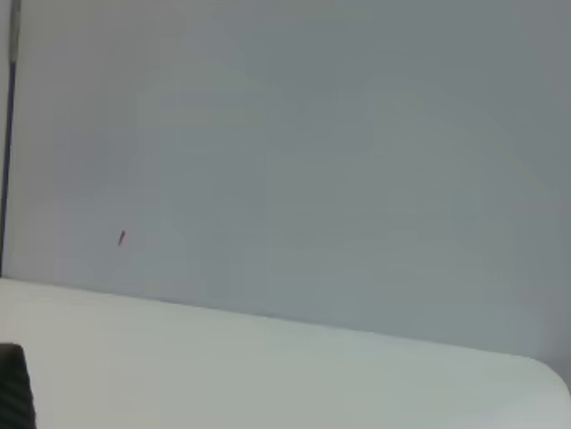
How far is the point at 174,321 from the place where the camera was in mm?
603

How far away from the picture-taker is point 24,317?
584mm

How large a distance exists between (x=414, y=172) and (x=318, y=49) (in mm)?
94

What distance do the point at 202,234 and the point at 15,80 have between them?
5.31 inches

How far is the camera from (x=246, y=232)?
1.968ft

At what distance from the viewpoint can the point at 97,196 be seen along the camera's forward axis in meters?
0.589

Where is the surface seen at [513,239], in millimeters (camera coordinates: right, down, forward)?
(134, 15, 593)

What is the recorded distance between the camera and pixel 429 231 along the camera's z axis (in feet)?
1.942

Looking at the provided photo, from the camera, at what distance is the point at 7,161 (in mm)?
579

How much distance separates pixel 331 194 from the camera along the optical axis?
580mm

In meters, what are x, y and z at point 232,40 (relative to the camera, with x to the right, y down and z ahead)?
(-0.027, -0.089, 0.524)

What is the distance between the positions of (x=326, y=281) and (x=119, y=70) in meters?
0.179

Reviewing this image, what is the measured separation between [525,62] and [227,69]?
6.13 inches

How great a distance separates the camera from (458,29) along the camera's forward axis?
51.2 centimetres

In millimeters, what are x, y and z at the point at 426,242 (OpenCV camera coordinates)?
(83, 17, 597)

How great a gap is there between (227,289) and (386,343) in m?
0.102

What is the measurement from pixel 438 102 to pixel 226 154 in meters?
0.121

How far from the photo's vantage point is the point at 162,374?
1.845 feet
